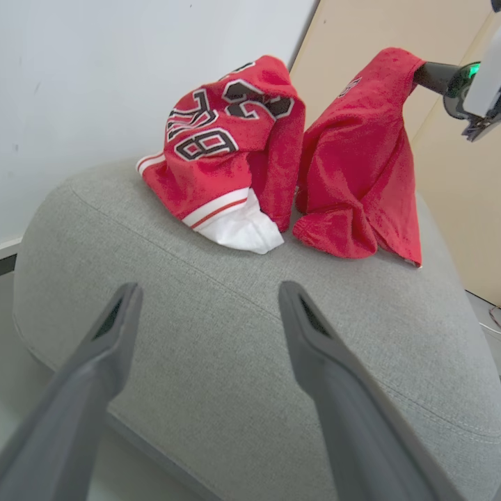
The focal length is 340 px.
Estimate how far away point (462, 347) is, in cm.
32.6
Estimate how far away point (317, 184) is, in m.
0.346
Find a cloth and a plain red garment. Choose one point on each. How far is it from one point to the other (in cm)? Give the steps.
Cloth: pixel (220, 175), depth ≈ 32.2 cm
Plain red garment: pixel (357, 204), depth ≈ 34.0 cm
Gap across the image ≈ 14.0 cm
Depth gap = 34.0 − 32.2 = 1.8 cm
Distance = √(gap across the image² + depth gap²) = √(14.0² + 1.8²) = 14.1 cm
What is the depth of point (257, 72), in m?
0.316
